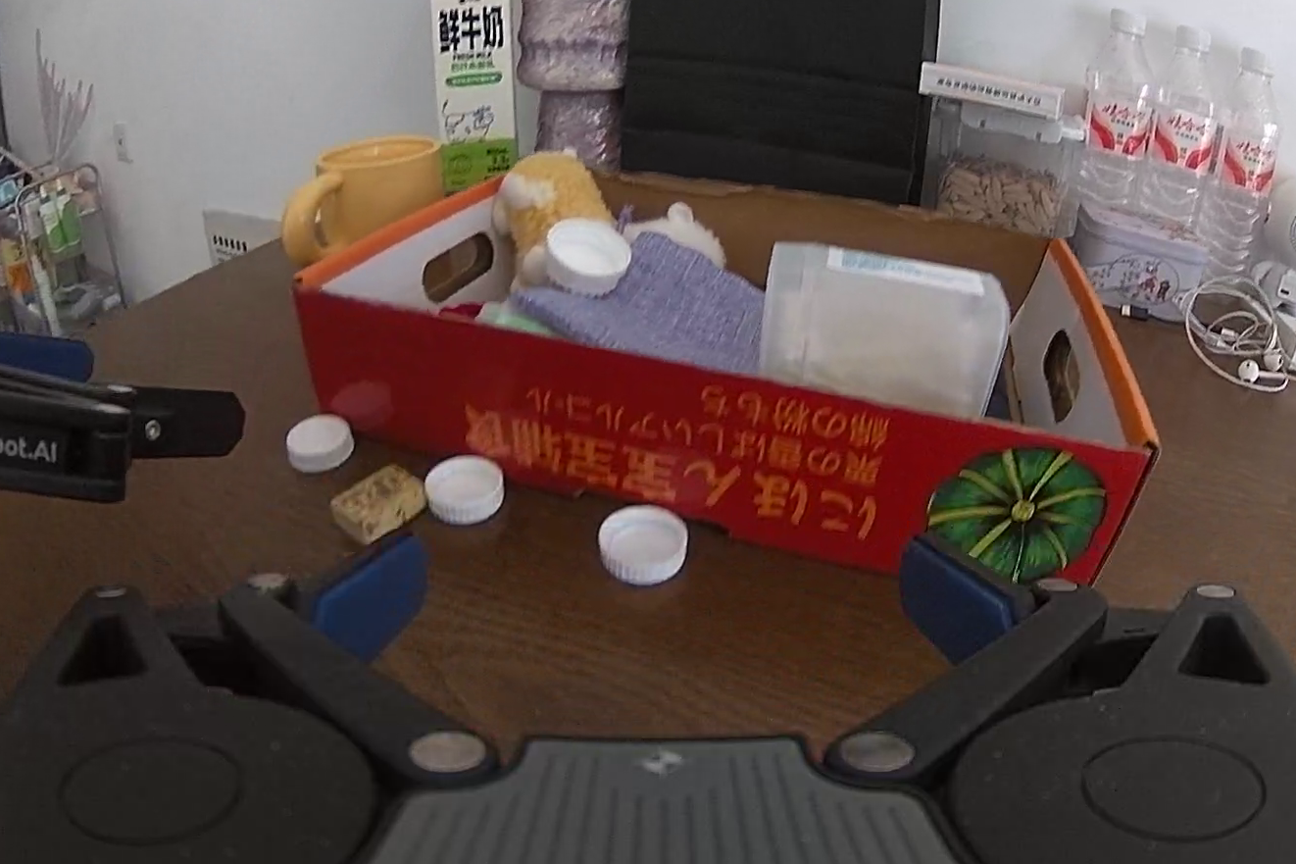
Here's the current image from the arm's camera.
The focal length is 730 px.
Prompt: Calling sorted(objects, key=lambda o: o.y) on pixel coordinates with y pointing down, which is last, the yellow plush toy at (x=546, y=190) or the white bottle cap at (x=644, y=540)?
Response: The white bottle cap

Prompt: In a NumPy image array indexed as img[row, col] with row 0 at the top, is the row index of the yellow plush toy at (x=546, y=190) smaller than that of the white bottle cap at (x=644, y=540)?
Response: Yes

